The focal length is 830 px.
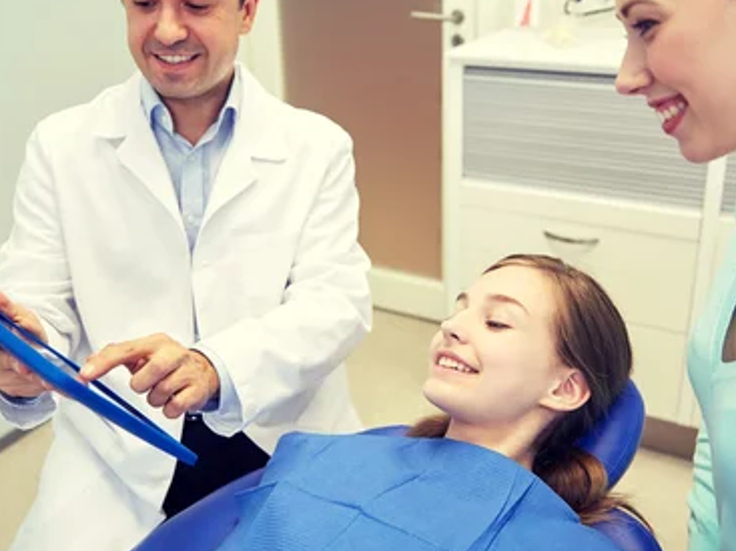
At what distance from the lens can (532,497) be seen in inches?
39.0

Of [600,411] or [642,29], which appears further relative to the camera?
[600,411]

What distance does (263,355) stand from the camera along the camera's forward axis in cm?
121

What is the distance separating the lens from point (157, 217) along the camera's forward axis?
133 cm

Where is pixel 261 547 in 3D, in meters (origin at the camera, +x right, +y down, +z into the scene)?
(-0.12, 0.32, 0.99)

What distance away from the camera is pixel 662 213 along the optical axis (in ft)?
6.50

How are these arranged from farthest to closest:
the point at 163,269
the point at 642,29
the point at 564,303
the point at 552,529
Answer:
the point at 163,269
the point at 564,303
the point at 552,529
the point at 642,29

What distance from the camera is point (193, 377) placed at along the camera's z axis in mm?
1119

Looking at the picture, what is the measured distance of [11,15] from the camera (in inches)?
81.3

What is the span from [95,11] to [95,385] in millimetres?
1594

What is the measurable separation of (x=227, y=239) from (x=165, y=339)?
0.29m

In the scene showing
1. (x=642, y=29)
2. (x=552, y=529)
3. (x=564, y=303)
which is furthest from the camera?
(x=564, y=303)

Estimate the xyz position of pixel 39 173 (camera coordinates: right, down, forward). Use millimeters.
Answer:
(-534, -166, 1344)

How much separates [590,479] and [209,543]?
0.50 m

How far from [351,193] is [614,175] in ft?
2.79

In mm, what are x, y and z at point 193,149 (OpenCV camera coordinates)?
(-289, -209, 1369)

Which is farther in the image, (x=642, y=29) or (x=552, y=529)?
(x=552, y=529)

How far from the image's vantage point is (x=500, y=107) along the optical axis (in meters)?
2.10

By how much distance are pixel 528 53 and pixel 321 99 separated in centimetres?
101

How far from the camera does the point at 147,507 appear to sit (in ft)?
4.20

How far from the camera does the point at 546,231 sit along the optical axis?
216cm

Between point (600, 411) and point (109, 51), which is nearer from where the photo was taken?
point (600, 411)

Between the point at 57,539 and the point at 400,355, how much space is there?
66.8 inches
